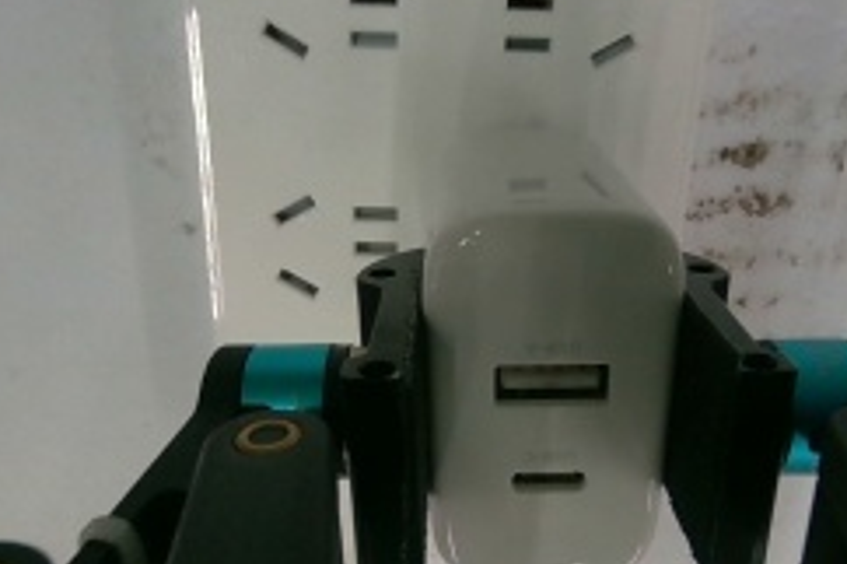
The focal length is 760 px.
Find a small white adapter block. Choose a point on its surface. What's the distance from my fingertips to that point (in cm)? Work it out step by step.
Where the fingertips would meet: at (520, 373), depth ≈ 11.2 cm
Small white adapter block: at (551, 296), depth ≈ 9.4 cm
Ahead = object depth - fingertip depth = 9.4 - 11.2 = -1.8 cm
Right of the fingertips ≈ 0.2 cm
Down from the fingertips ≈ -1.1 cm
Straight-line distance = √(ahead² + right² + down²) = √((-1.8)² + 0.2² + (-1.1)²) = 2.1 cm
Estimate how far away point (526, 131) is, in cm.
12.7
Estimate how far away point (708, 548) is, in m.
0.091
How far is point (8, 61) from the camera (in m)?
0.147
